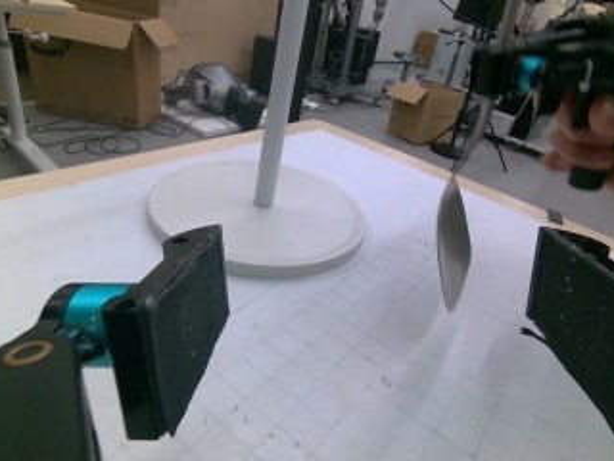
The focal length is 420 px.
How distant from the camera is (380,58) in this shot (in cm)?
405.0

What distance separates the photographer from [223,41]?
3020mm

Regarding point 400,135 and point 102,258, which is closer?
point 102,258

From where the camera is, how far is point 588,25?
231 mm

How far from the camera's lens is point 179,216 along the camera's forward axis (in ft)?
1.21

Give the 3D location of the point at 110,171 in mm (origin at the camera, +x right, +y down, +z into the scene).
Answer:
(-206, -62, 453)

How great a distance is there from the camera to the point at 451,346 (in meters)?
0.30

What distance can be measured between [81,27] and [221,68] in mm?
765

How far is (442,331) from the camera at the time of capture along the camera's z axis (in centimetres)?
31.2

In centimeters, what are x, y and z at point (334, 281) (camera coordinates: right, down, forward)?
(2.4, 4.2, 34.6)

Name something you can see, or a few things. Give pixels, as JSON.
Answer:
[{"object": "blade", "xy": [453, 242]}]

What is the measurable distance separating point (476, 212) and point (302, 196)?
9.19 inches

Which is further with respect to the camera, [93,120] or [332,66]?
[332,66]

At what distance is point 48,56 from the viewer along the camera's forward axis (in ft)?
6.66

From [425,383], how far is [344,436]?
7.1 centimetres

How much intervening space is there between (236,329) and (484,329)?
193 mm

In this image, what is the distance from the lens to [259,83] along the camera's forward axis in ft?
10.16

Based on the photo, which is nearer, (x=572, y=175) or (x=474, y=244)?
(x=572, y=175)
